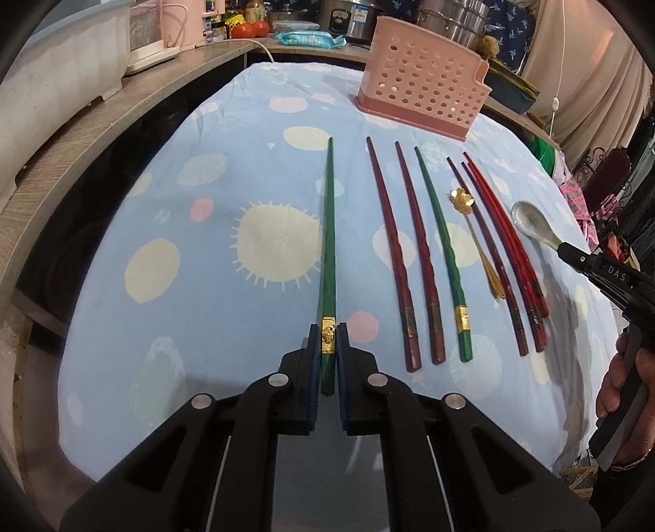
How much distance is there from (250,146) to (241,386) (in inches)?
8.22

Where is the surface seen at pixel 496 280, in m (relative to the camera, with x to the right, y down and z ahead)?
(0.142, 0.012, 0.178)

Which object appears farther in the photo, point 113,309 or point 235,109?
point 235,109

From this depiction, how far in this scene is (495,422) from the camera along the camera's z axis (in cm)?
11.9

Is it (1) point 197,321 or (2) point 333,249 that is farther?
(2) point 333,249

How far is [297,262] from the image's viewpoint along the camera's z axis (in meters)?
0.16

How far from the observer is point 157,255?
0.15m

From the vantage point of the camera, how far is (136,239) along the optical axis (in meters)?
0.15

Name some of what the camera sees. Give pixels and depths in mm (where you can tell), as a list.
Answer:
- green chopstick [328,228]: 179 mm
- wooden counter [82,135]
- pink perforated utensil basket [421,98]: 274 mm
- blue spotted tablecloth [204,254]: 153 mm
- gold flower spoon [470,228]: 209 mm

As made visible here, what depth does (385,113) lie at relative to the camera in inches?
11.75

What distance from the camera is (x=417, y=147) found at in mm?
270

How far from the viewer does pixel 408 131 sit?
0.947 ft

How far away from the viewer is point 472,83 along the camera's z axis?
0.785 feet

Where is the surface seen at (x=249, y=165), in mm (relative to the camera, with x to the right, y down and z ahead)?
(-70, -89, 203)

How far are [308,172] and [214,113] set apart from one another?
0.17m

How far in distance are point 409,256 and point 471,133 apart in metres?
0.36

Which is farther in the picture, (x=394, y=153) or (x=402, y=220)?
(x=394, y=153)

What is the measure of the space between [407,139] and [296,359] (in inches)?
11.40
